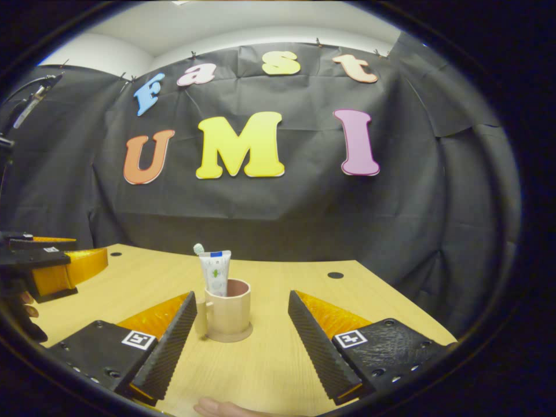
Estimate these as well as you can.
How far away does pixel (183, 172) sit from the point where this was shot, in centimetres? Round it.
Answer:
It's roughly 69 centimetres from the lens.
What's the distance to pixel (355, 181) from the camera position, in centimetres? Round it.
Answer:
It's roughly 63 centimetres from the lens.
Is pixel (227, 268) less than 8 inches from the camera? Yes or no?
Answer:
No
